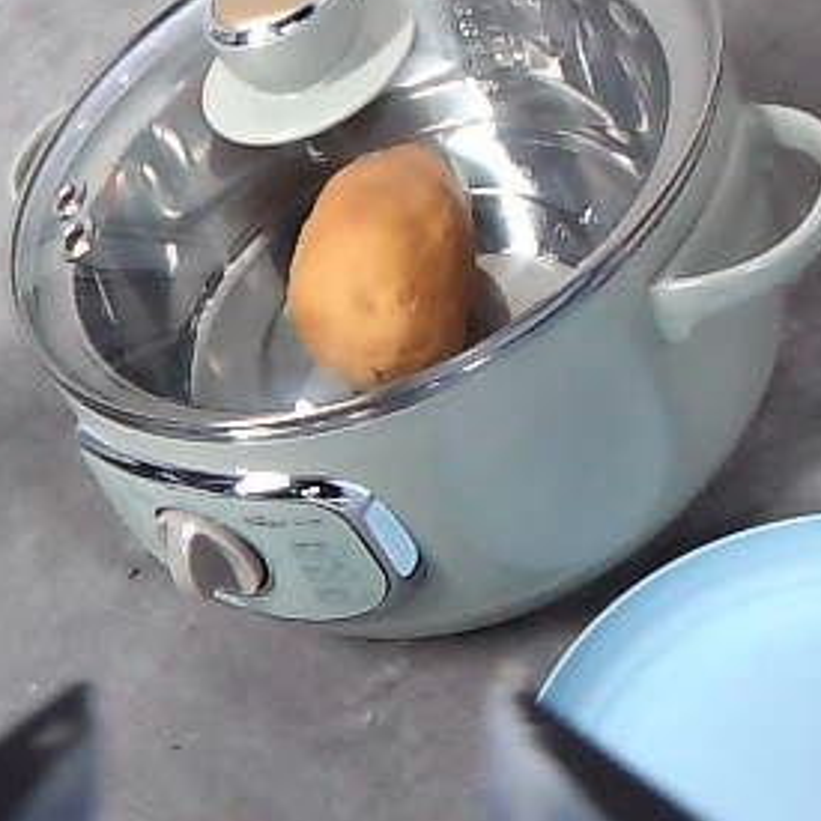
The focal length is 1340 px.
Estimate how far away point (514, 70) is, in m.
0.486
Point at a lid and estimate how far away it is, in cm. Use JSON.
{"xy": [514, 28], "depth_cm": 47.4}
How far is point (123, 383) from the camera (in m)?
0.428
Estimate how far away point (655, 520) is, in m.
0.426
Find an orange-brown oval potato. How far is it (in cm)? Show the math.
Location: (380, 285)
Edge pixels: (286, 298), (473, 236)
Size in pixels = √((473 - 286)² + (298 - 236)²) = 197 px
Actual size ≈ 6.7 cm
Distance = focal length · actual size / size in pixels = 1340 · 6.7 / 197 = 45.6 cm
